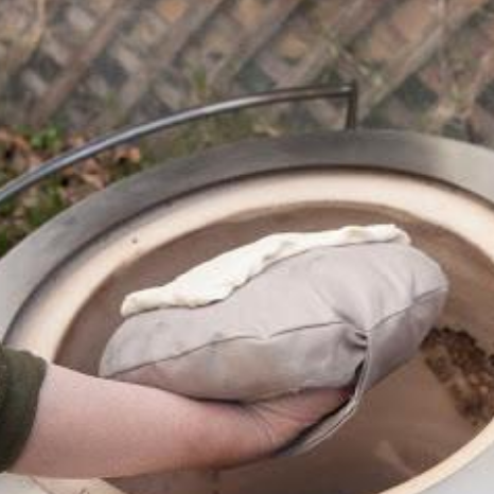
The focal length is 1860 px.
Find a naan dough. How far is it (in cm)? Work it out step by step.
Location: (249, 266)
Endpoints: (120, 311), (395, 226)
Apparent span = sqrt((395 - 120)^2 + (311 - 226)^2) = 288 px
Physical span ≈ 20.0 cm
Depth = focal length * physical span / apparent span = 1860 * 20.0 / 288 = 129.2 cm
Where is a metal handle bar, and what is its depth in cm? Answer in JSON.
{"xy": [122, 140], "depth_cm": 150.8}
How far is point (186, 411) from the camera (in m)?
1.201
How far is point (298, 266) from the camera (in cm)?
126.8
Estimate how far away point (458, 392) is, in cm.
149.0
